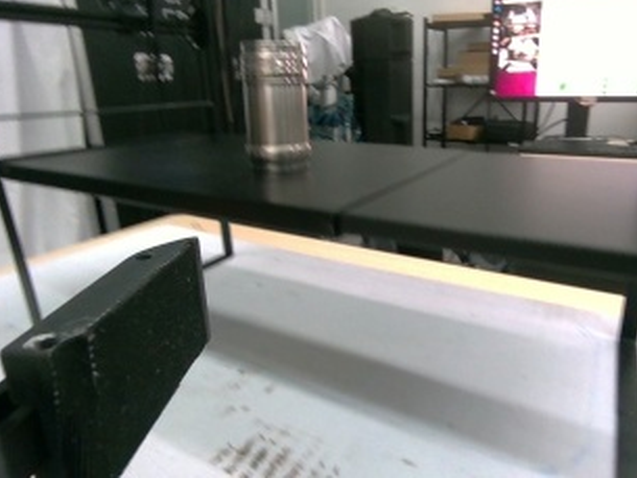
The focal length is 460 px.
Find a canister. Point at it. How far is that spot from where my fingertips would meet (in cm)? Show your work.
Where the fingertips would meet: at (417, 252), depth ≈ 11.2 cm
Canister: at (276, 103), depth ≈ 27.9 cm
Forward = object depth - fingertip depth = 27.9 - 11.2 = 16.7 cm
Right of the fingertips ≈ -7.3 cm
Down from the fingertips ≈ -8.2 cm
Straight-line distance = sqrt(forward^2 + right^2 + down^2) = sqrt(16.7^2 + (-7.3)^2 + (-8.2)^2) = 20.0 cm
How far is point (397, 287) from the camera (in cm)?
46.3
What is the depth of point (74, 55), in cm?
164.5
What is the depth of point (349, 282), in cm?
47.5
